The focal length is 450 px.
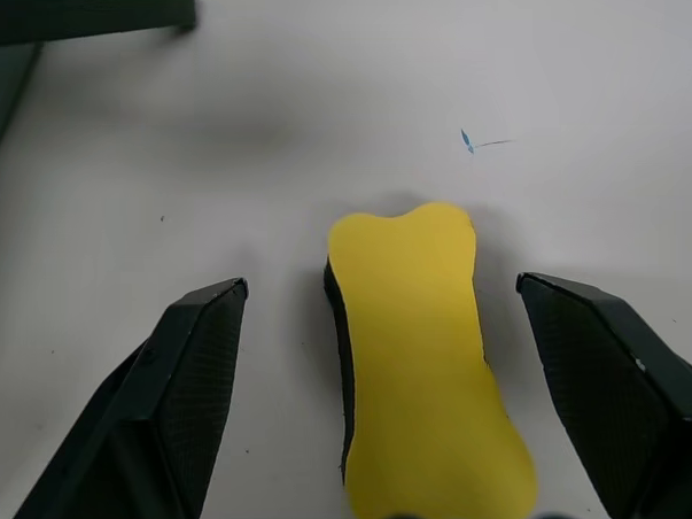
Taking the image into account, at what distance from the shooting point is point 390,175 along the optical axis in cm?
12.7

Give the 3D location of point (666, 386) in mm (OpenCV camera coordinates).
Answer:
(44, 17, 63)

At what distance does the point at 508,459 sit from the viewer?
86mm

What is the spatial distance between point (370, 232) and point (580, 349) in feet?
0.159

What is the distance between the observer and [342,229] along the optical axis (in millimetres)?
105

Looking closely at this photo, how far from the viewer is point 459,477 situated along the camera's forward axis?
0.085 metres

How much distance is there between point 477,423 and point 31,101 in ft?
0.536

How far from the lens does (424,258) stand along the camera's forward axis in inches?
4.01

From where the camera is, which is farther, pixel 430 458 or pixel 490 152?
pixel 490 152

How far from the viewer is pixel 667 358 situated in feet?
0.218

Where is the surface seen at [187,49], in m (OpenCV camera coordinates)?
(-0.052, -0.068, 0.144)

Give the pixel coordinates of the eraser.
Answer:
[420,357]

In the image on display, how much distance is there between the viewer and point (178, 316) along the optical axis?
0.244 ft

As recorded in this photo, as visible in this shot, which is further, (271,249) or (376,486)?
(271,249)

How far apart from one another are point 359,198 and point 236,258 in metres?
0.037

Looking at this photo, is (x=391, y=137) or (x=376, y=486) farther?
(x=391, y=137)

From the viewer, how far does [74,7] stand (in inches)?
4.23
